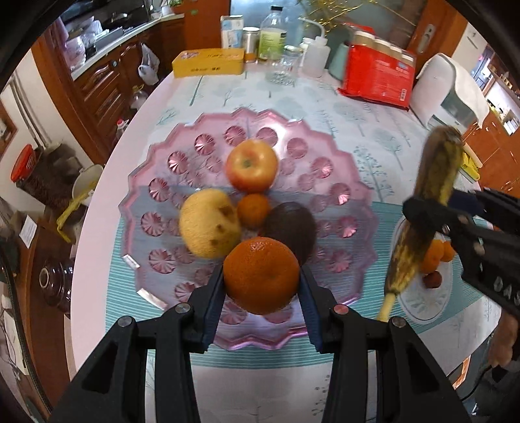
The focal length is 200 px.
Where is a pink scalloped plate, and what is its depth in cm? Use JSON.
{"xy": [325, 169], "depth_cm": 24.2}
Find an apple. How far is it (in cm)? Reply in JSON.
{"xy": [252, 164], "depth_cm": 21.1}
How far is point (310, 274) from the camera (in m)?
0.104
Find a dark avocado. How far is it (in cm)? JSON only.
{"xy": [292, 228], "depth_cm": 18.9}
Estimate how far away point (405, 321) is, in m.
0.060
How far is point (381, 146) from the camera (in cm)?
35.0
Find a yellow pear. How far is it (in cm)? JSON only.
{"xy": [209, 222], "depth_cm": 17.5}
